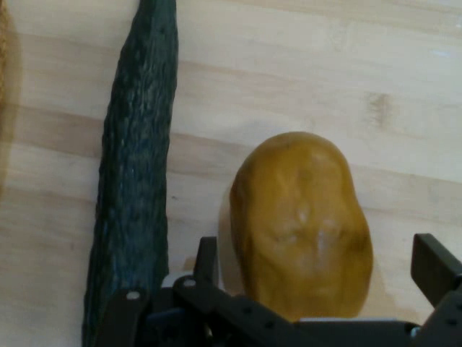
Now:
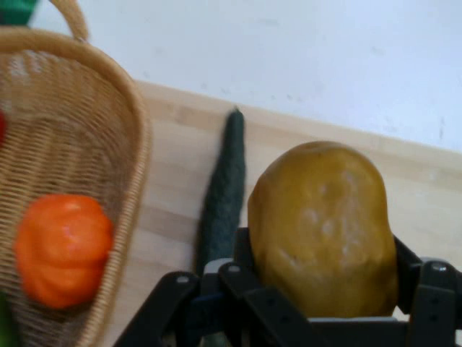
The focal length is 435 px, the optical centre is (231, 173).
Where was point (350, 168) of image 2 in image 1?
moved
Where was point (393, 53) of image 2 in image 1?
out of view
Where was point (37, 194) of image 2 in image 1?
out of view
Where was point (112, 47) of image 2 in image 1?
out of view
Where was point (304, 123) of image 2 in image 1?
out of view
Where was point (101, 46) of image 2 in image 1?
out of view
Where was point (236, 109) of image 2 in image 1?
out of view
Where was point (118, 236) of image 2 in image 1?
out of view
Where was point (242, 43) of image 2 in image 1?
out of view
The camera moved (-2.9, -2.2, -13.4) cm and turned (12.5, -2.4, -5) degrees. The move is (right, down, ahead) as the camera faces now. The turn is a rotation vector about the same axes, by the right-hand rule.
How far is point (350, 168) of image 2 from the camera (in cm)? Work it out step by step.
In image 1: it moved, so can't triangulate
Depth ≈ 15.3 cm
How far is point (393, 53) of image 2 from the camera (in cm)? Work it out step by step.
In image 1: out of view, so can't triangulate
Depth ≈ 49.9 cm
